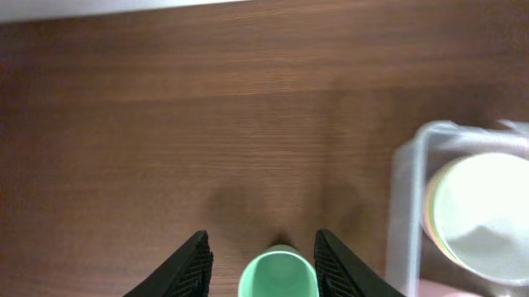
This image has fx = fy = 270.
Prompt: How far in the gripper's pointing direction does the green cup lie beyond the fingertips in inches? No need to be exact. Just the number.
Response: 6

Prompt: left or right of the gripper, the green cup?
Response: right

